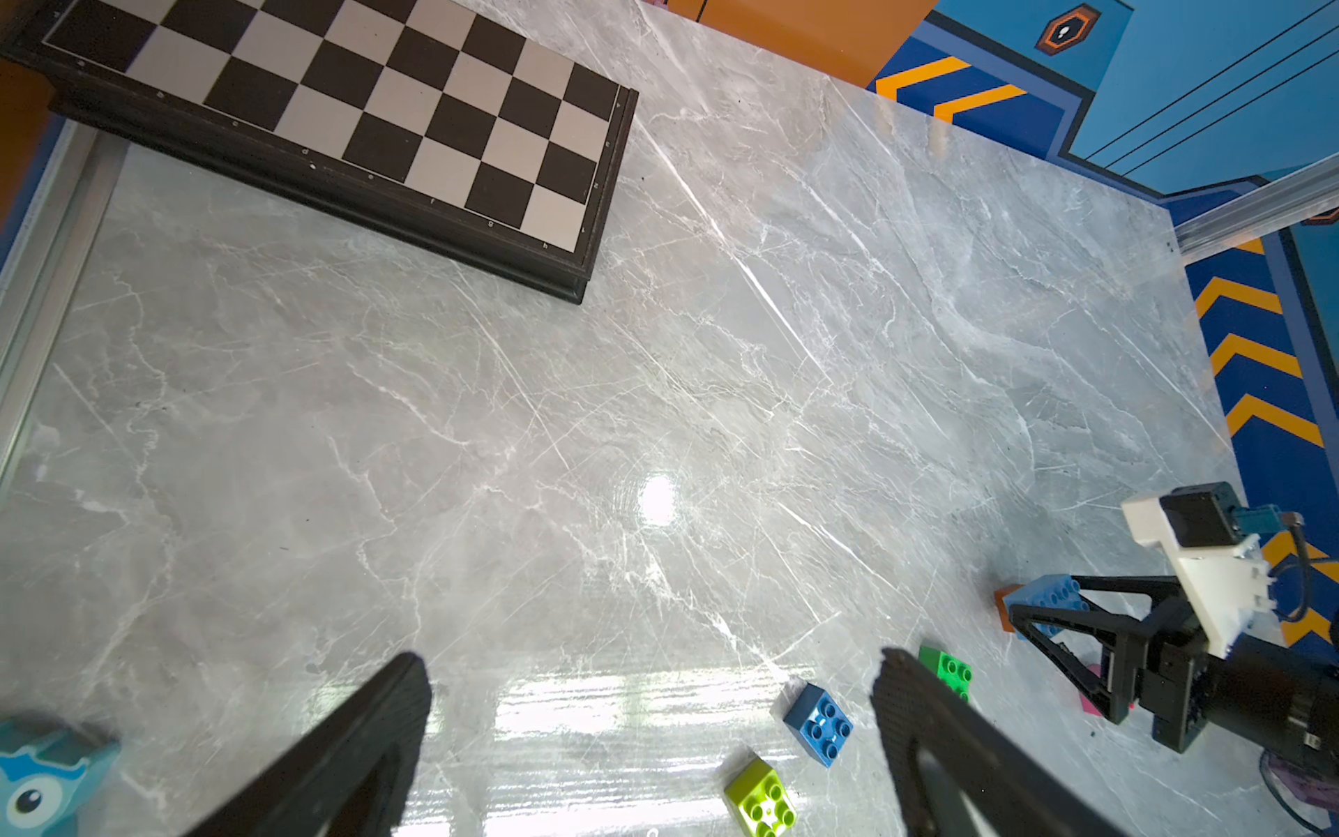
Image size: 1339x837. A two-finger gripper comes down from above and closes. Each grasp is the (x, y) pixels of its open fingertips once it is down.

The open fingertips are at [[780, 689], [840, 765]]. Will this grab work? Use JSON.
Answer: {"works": true}

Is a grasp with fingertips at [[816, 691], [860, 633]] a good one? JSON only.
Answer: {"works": false, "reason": "finger_hits_object"}

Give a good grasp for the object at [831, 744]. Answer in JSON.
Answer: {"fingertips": [[790, 758], [835, 688]]}

